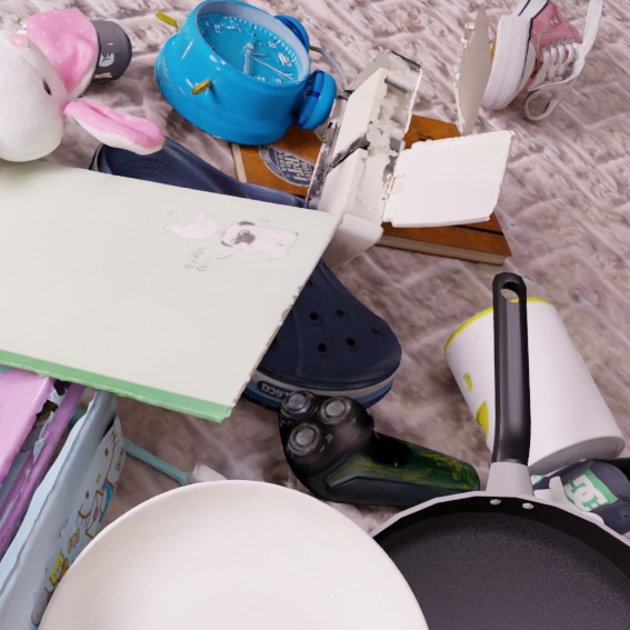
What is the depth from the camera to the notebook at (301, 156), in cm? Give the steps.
Opposite edges: (233, 170), (496, 212)
Actual size parallel to the image plane ≈ 21.5 cm
Size in the image = √((496 − 233)² + (212 − 170)²) = 266 px
Focal length ≈ 1020 px
Distance from the camera = focal length × actual size ÷ size in the image = 1020 × 21.5 ÷ 266 = 82.4 cm
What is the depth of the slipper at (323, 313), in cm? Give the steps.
Opposite edges: (96, 150), (390, 389)
Actual size parallel to the image plane ≈ 24.2 cm
Size in the image = √((390 − 96)² + (389 − 150)²) = 379 px
Distance from the camera = focal length × actual size ÷ size in the image = 1020 × 24.2 ÷ 379 = 65.1 cm
